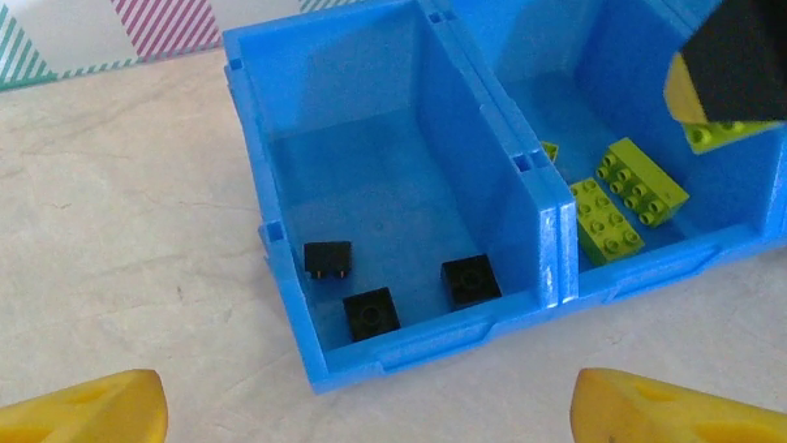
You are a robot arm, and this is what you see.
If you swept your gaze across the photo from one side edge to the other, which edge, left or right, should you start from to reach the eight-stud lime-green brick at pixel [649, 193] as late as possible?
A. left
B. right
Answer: A
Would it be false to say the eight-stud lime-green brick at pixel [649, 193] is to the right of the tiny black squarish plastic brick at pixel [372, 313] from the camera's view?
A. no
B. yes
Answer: A
